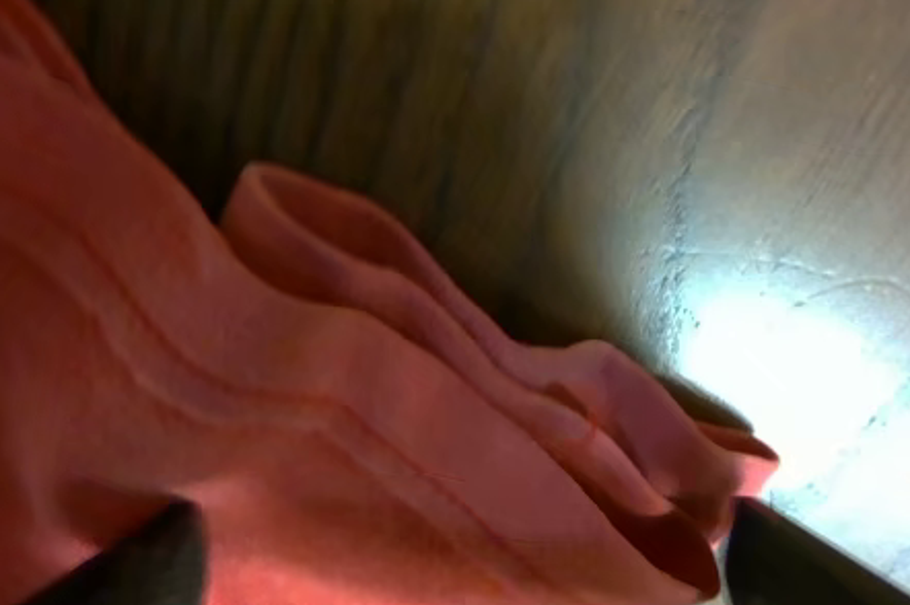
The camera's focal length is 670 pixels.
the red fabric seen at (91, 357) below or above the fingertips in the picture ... above
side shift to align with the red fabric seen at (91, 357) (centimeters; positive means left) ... 4
